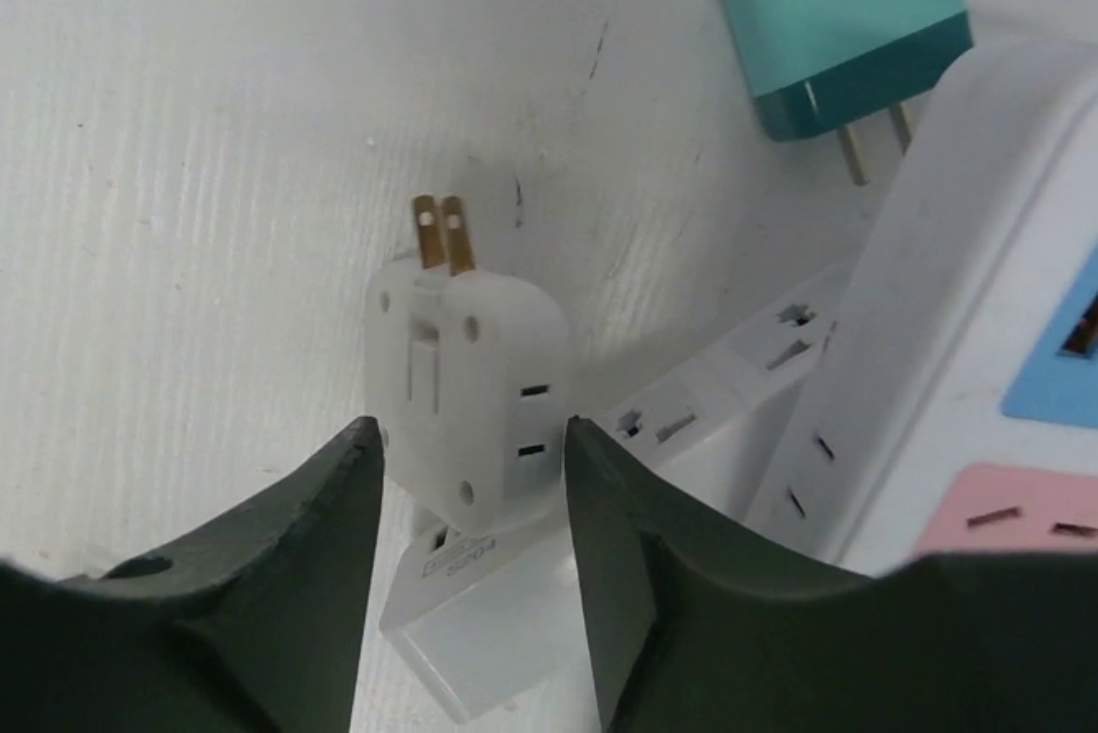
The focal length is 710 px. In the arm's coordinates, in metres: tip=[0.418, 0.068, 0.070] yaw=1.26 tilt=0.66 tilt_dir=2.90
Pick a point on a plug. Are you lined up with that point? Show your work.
Plug: pixel (846, 12)
Going straight down, the gripper lands at: (471, 422)
Error right in the picture ≈ 0.080 m
Error up in the picture ≈ 0.084 m
Picture right, in the arm's axes = (cos(yaw), sin(yaw)) = (cos(1.26), sin(1.26)) = (0.306, 0.952)
Picture up, in the arm's axes = (-sin(yaw), cos(yaw)) = (-0.952, 0.306)
Move = error right × picture right + error up × picture up = 0.080 × (0.306, 0.952) + 0.084 × (-0.952, 0.306) = (-0.055, 0.102) m
Target = tip + move = (0.418, 0.068) + (-0.055, 0.102) = (0.363, 0.170) m
Length of the move = √((-0.055)² + 0.102²) = 0.116 m
Lined up (within 0.02 m)? 0.116 ≥ 0.02, so no
